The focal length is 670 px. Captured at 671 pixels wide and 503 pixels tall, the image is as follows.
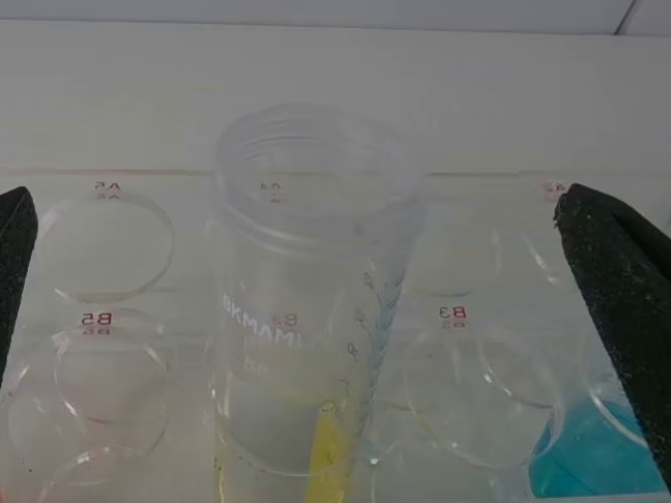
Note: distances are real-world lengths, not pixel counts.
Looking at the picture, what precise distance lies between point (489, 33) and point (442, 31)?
0.091 feet

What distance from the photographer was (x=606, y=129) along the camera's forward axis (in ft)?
1.169

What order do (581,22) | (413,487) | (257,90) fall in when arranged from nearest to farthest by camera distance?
(413,487) < (257,90) < (581,22)

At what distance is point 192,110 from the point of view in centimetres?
32.4

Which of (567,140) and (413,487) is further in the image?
(567,140)

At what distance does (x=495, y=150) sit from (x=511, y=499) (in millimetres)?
176

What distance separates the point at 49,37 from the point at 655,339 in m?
0.344

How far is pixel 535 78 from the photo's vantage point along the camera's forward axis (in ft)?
1.246

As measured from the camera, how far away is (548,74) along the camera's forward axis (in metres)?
0.383

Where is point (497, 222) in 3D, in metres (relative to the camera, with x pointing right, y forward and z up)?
(0.066, 0.289, 0.013)

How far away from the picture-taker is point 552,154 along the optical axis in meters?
0.337

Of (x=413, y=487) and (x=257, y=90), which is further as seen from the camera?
(x=257, y=90)

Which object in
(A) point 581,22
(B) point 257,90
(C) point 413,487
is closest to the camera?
(C) point 413,487

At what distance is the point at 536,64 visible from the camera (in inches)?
15.27

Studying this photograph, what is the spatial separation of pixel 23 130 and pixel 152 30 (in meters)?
0.104

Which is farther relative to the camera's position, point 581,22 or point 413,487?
point 581,22

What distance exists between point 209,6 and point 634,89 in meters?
0.238

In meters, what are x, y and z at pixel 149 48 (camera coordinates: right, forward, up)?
(-0.102, 0.352, 0.111)

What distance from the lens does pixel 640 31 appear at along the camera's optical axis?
1.383 ft

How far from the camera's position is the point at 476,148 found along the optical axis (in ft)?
1.089

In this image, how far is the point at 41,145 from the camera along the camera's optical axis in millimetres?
294

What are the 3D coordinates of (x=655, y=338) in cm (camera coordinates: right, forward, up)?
(4.3, 9.8, -1.2)

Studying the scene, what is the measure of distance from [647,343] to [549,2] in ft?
1.135
